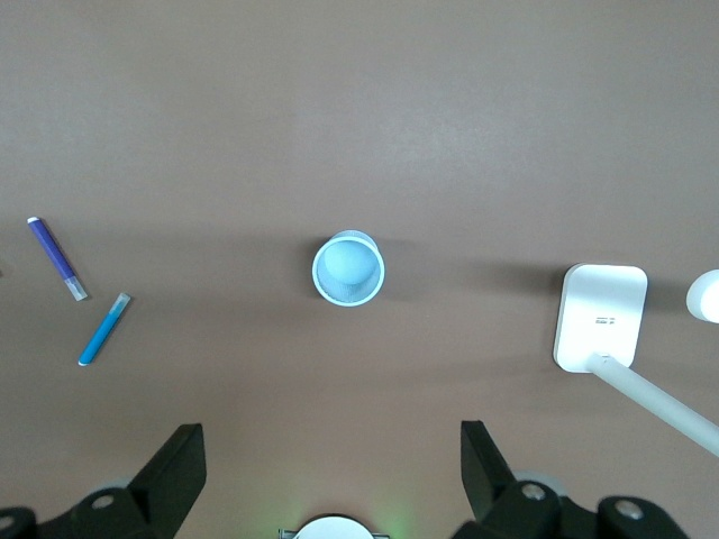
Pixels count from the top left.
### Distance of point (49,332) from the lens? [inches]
approx. 26in

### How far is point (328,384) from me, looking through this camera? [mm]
approx. 679mm

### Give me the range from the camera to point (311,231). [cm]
approx. 63cm

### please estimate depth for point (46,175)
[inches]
approx. 24in

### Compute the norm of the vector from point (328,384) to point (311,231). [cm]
approx. 24cm

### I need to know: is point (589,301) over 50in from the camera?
no

